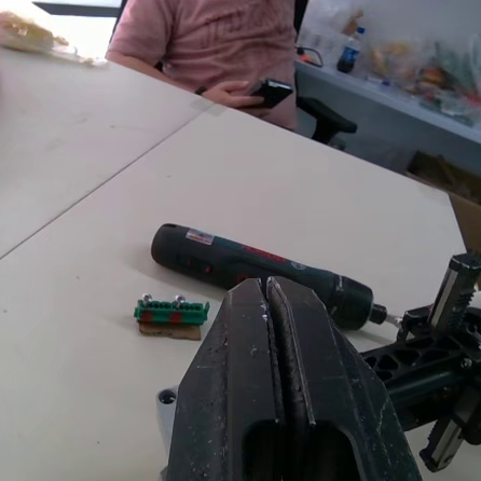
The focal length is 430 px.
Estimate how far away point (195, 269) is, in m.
0.311
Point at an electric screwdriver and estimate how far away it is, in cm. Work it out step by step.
Pixel: (214, 259)
Edges: (154, 238), (386, 317)
Apparent size = √((386 − 154)² + (317 − 238)²) = 245 px
Real size ≈ 18.5 cm
Depth = focal length × real size / apparent size = 430 × 18.5 / 245 = 32.5 cm
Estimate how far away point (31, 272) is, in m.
0.287
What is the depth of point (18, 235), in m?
0.311
